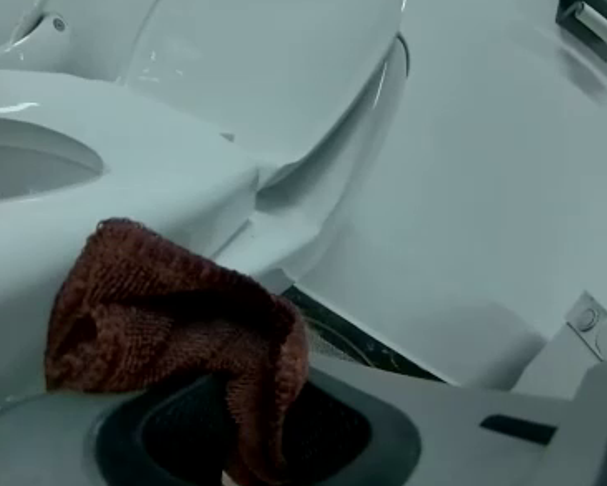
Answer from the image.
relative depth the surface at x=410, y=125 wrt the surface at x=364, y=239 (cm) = -10.0
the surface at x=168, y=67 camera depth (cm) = 24.8
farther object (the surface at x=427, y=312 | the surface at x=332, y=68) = surface at x=427, y=312
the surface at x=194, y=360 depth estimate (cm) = 7.9
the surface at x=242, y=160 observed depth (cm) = 13.9
